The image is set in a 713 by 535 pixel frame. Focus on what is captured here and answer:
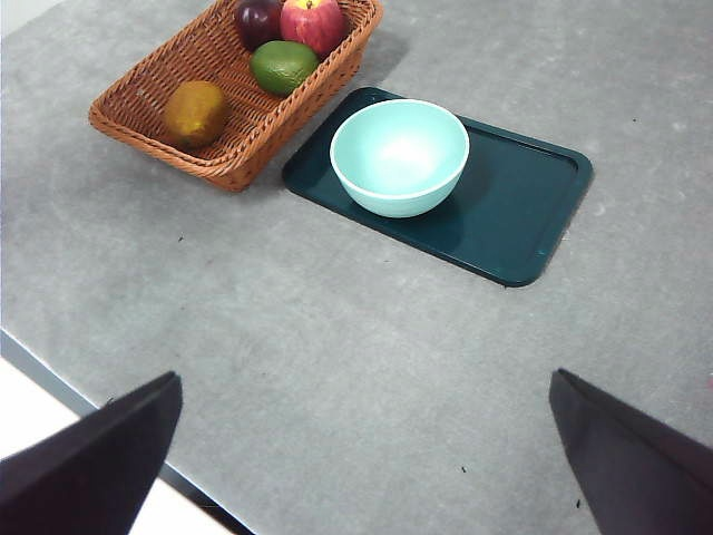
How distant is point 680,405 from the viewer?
0.35 metres

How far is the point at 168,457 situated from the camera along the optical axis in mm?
365

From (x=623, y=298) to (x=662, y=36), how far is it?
14.02 inches

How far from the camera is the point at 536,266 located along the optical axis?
1.361ft

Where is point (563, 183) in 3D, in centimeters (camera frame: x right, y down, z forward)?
(18.1, -7.6, 46.3)

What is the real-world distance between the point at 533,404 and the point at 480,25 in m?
0.47

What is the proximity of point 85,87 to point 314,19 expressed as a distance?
30.9 centimetres

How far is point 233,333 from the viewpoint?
0.41 metres

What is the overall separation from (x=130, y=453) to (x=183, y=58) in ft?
1.80

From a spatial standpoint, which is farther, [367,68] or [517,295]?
[367,68]

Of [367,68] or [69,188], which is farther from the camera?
[367,68]

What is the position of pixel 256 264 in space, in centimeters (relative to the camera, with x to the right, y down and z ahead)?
(-9.8, -0.1, 45.2)

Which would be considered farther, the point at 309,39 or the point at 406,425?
the point at 309,39

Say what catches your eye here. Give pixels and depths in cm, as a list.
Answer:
- golden fruit [198,113]: 49.1 cm
- dark tray [525,200]: 45.7 cm
- desk [368,333]: 40.3 cm
- bowl [400,155]: 48.1 cm
- green fruit [283,66]: 51.6 cm

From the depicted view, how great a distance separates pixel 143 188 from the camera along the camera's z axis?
517 mm

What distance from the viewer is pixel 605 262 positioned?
0.42 meters

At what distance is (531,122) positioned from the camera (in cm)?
51.5

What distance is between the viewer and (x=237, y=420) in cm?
37.5
